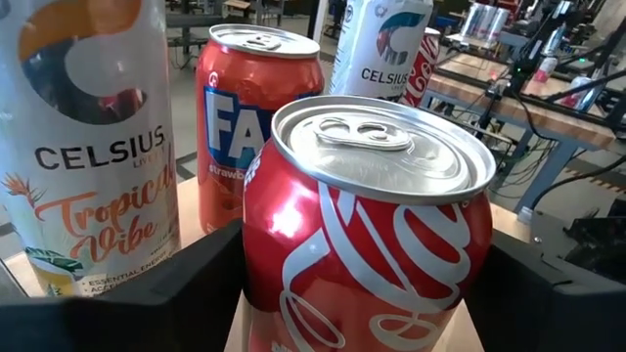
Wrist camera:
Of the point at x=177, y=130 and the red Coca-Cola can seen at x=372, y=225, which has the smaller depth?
It looks like the red Coca-Cola can seen at x=372, y=225 is nearer.
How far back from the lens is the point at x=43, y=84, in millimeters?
It's roughly 78 millimeters from the lens.
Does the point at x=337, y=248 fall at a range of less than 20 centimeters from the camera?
yes
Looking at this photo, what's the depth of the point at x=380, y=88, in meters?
About 0.224 meters.
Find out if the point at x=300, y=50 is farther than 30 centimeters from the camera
no
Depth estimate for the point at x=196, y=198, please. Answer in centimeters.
Its depth is about 23.6 centimeters.
